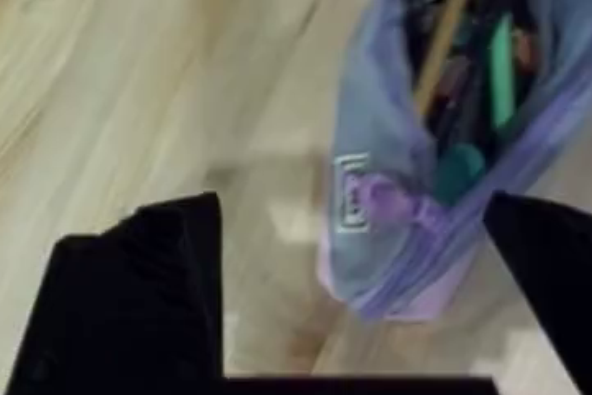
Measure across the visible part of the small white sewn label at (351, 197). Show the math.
True span ≈ 3.9 cm
Edge pixels: (351, 154), (351, 231)
Apparent span = 231 − 154 = 77 px
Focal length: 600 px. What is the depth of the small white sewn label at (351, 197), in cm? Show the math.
Distance from the camera = focal length × true span / apparent span = 600 × 3.9 / 77 = 30.4 cm
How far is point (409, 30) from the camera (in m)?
0.314
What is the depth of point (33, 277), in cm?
38.6
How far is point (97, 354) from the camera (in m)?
0.121
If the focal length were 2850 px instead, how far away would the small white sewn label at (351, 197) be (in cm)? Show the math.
Distance from the camera = focal length × true span / apparent span = 2850 × 3.9 / 77 = 144.4 cm
